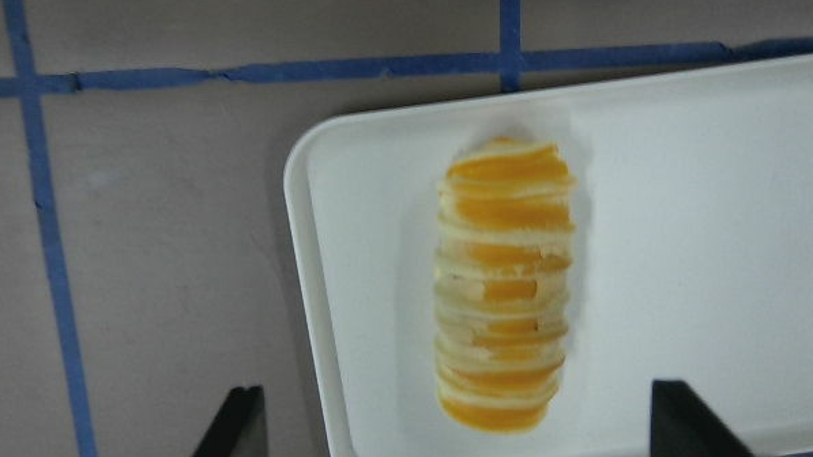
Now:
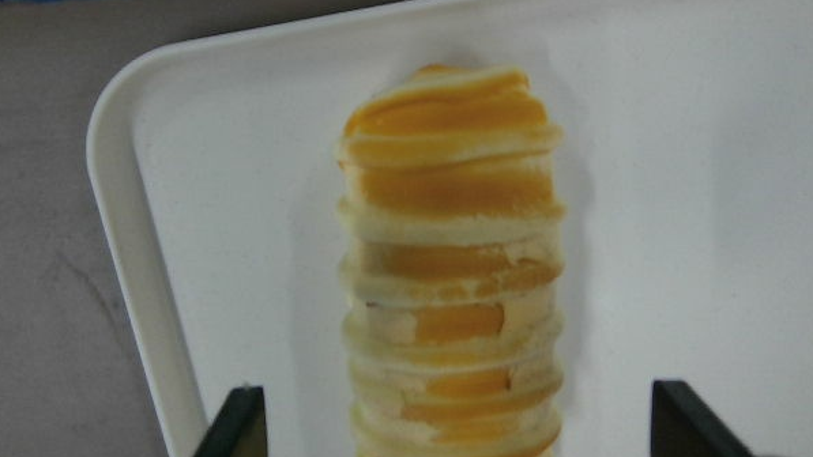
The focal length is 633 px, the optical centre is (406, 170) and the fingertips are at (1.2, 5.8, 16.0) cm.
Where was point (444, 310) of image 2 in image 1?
[502, 282]
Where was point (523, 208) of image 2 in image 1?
[551, 226]
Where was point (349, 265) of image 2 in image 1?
[443, 253]
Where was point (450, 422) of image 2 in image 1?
[500, 348]
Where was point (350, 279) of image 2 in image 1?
[443, 261]
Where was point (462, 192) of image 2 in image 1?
[517, 215]
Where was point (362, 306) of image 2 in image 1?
[450, 277]
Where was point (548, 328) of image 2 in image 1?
[561, 296]
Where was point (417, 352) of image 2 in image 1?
[484, 306]
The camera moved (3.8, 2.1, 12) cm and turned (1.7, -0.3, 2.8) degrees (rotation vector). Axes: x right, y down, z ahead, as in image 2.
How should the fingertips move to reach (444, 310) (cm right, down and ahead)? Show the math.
Match in image 1: (502, 282)
Lens distortion: small
With the camera's turn undone = (502, 282) rotated by (-1.7, 0.3, -2.8) degrees = (512, 297)
Shift in x = 512 − 444 = 68 px
Pixels from centre = 512 − 406 = 106 px
Depth = (focal length × move right − pixels from centre × move ahead) ÷ shift = (633 × 3.8 − 106 × 12) ÷ 68 = (2405.4 − 1272) ÷ 68 = 1133.4 ÷ 68 = 16.7 cm
Right of the camera = (x − centre x) × depth ÷ focal length = (444 − 406) × 16.7 ÷ 633 = 1.0 cm
Down from the camera = (y − centre y) × depth ÷ focal length = (310 − 170) × 16.7 ÷ 633 = 3.7 cm
From the fingertips = (right, down, depth) − fingertips = (1.0, 3.7, 16.7) − (1.2, 5.8, 16.0) = (-0.2, -2.1, 0.7) cm
Would closing now pinch that exact spot? no
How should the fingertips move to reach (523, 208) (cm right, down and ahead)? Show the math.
Match in image 1: (551, 226)
Lens distortion: small
With the camera's turn undone = (551, 226) rotated by (-1.7, 0.3, -2.8) degrees = (558, 238)
Shift in x = 558 − 523 = 35 px
Pixels from centre = 558 − 406 = 152 px
Depth = (focal length × move right − pixels from centre × move ahead) ÷ shift = (633 × 3.8 − 152 × 12) ÷ 35 = (2405.4 − 1824) ÷ 35 = 581.4 ÷ 35 = 16.6 cm
Right of the camera = (x − centre x) × depth ÷ focal length = (523 − 406) × 16.6 ÷ 633 = 3.1 cm
Down from the camera = (y − centre y) × depth ÷ focal length = (208 − 170) × 16.6 ÷ 633 = 1.0 cm
From the fingertips = (right, down, depth) − fingertips = (3.1, 1.0, 16.6) − (1.2, 5.8, 16.0) = (1.9, -4.8, 0.6) cm
Would closing now pinch that exact spot? no
